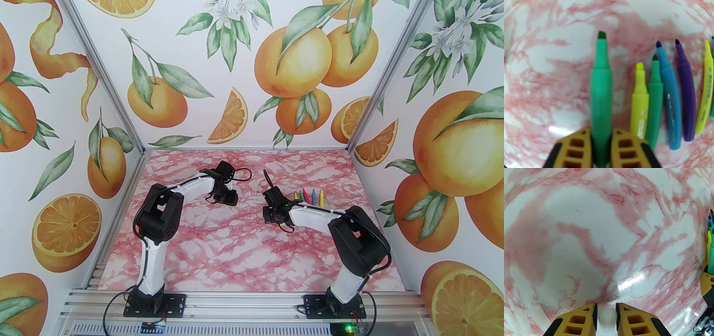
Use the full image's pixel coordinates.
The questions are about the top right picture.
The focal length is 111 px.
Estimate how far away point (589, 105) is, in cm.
10.1
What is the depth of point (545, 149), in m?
0.106
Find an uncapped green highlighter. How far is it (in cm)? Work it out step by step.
Location: (601, 81)
Endpoints: (590, 99), (612, 99)
Size in the image = 612 - 590 = 22 px
Actual size ~ 1.4 cm
Distance = focal length * actual size / size in the image = 111 * 1.4 / 22 = 7.1 cm
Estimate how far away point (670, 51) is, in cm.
9.4
